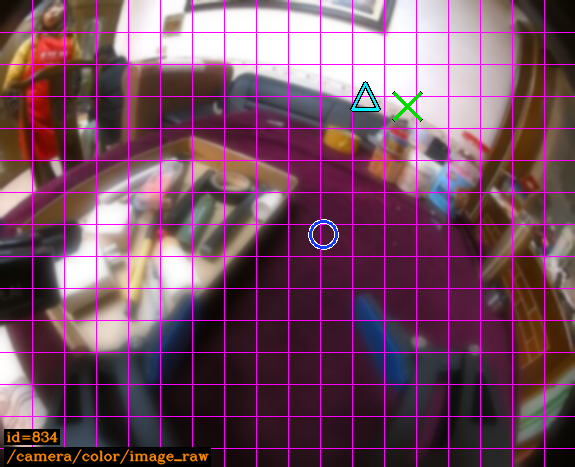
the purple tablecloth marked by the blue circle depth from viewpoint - 28 cm
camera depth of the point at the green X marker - 123 cm
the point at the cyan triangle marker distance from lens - 132 cm
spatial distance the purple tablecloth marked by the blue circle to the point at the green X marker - 164 cm
